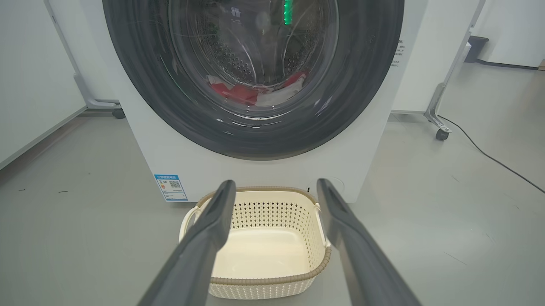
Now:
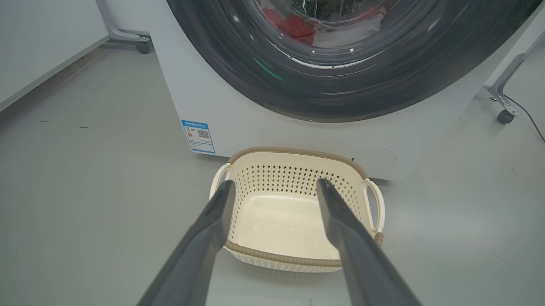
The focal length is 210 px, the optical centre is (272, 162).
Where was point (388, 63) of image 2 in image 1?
[309, 111]
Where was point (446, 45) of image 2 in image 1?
[345, 94]
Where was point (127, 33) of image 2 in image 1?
[104, 102]
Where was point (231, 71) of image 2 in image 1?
[191, 130]
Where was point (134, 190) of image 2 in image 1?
[111, 245]
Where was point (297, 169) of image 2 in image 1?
[260, 204]
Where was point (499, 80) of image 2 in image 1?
[430, 105]
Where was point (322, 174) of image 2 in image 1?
[283, 205]
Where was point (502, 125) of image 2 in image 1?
[441, 142]
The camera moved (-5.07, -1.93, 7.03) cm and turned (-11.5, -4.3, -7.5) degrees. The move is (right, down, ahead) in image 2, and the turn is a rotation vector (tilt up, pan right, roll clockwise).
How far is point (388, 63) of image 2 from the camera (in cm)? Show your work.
Same point in image 1: (309, 111)
Lens distortion: small
Without the rotation = (309, 111) rotated by (11.5, 4.3, 7.5) degrees = (339, 69)
Shift in x = 339 - 388 = -49 px
Pixels from centre = 339 - 272 = 67 px
Depth = (focal length * move right - pixels from centre * move ahead) / shift = (210 * (-5.07) - 67 * 7.03) / (-49) = (-1064.7 - 471.01) / (-49) = -1535.71 / (-49) = 31.3 cm
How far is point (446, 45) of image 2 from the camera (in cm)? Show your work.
Same point in image 1: (345, 94)
Lens distortion: too large to triangulate
Depth by eye ≈ 26.4 cm
